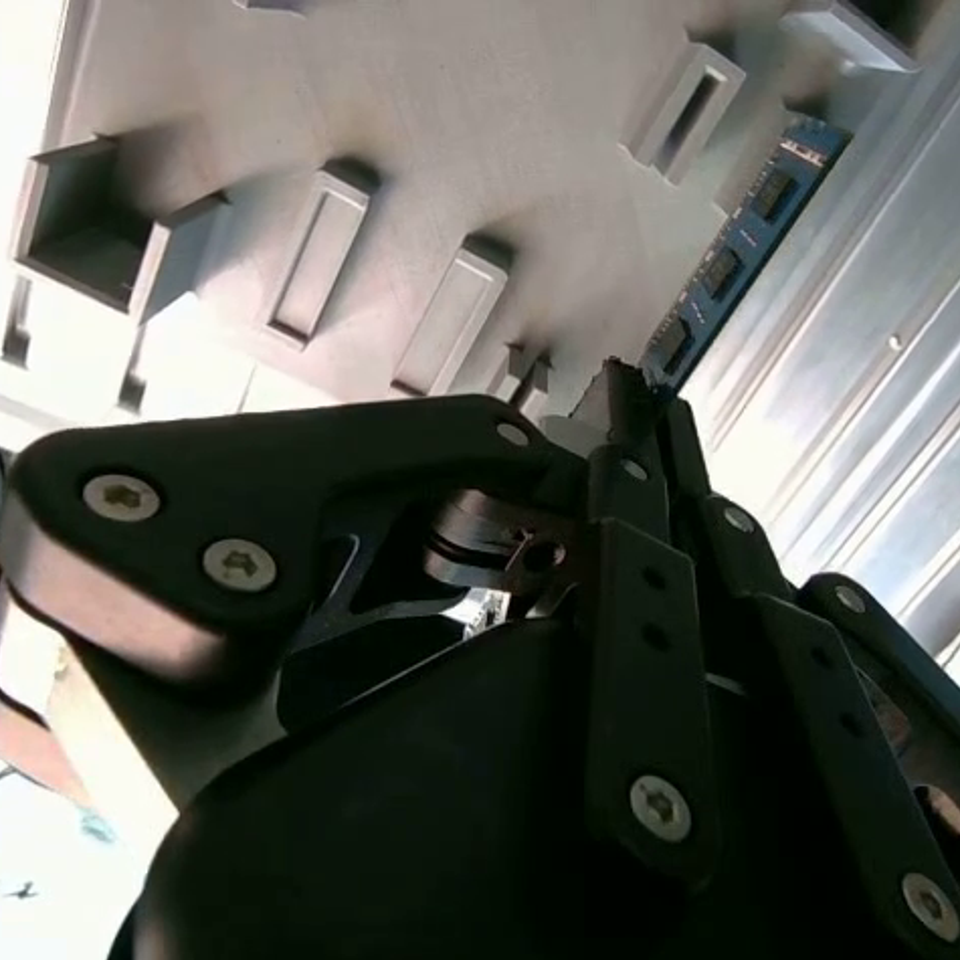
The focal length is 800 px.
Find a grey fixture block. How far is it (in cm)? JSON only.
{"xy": [694, 100], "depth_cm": 22.3}
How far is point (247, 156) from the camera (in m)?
0.243
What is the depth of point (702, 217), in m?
0.259
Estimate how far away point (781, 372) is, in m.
0.293
